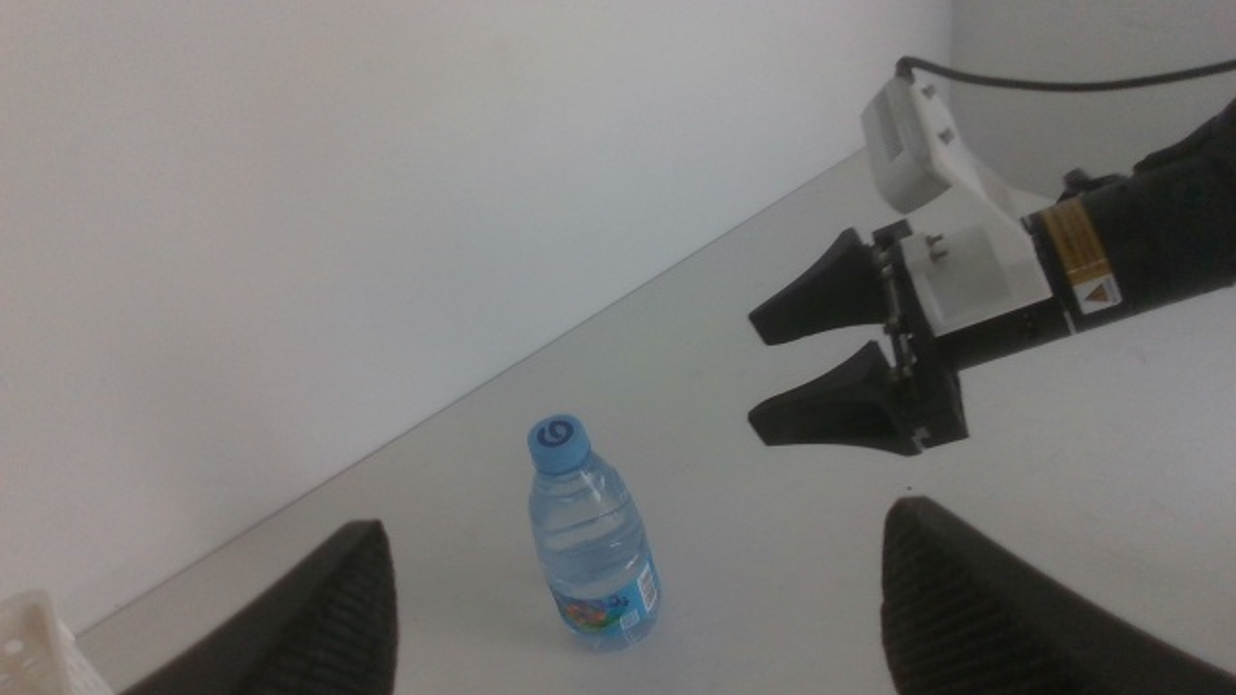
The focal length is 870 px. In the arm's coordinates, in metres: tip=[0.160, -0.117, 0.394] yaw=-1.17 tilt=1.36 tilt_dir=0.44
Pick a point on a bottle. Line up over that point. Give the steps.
Bottle: at (593, 553)
Spot straight below the gripper: below the image
Error right in the image ≈ -0.070 m
Error up in the image ≈ 0.251 m
Image right, in the arm's axes = (cos(yaw), sin(yaw)) = (cos(-1.17), sin(-1.17)) = (0.390, -0.921)
Image up, in the arm's axes = (-sin(yaw), cos(yaw)) = (0.921, 0.390)
Move = error right * image right + error up * image up = -0.070 * (0.390, -0.921) + 0.251 * (0.921, 0.390) = (0.204, 0.162) m
New position = tip + move = (0.160, -0.117) + (0.204, 0.162) = (0.364, 0.045) m
Distance to move = sqrt(0.204^2 + 0.162^2) = 0.260 m
Lined up already (within 0.02 m)? 0.260 >= 0.02, so no
